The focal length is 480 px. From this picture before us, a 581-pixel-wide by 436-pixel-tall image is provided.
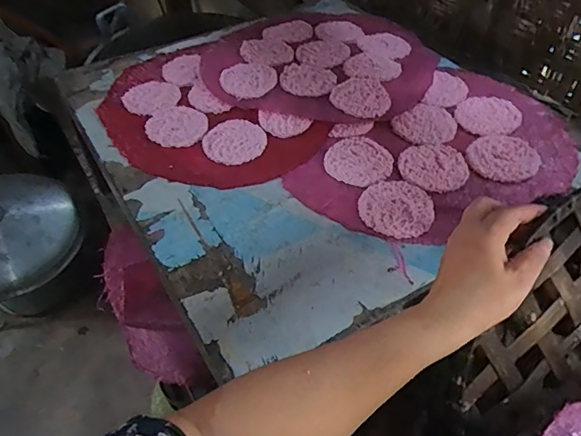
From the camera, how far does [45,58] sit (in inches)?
56.51

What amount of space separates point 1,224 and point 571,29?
139.4 cm

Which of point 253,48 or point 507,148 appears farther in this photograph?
point 253,48

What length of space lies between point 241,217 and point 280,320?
0.13 m

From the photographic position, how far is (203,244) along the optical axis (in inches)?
19.46

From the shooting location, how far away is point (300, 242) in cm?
49.6

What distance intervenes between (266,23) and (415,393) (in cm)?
62.4

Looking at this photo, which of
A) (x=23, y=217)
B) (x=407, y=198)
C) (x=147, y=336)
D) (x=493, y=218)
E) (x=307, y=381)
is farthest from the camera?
(x=23, y=217)

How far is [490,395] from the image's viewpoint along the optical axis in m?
0.40

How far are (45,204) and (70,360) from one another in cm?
48.2

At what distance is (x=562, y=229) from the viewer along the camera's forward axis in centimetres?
38.7

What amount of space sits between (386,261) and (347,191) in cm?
10.4

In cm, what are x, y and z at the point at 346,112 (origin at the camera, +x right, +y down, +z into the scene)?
(7.2, -13.6, 61.9)

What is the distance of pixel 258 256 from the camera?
1.592ft

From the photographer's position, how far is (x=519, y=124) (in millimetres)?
604

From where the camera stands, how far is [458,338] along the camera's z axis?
335mm

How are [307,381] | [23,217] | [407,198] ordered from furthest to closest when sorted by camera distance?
[23,217], [407,198], [307,381]

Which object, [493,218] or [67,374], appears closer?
[493,218]

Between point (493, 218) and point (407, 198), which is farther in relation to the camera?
point (407, 198)

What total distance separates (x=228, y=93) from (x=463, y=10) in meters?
0.53

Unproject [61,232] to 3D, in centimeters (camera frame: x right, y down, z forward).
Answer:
(-63.1, 4.0, 131.7)

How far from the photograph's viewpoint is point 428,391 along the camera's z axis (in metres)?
0.54

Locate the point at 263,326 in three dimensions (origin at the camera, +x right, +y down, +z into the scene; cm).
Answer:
(-2.5, 9.8, 43.1)
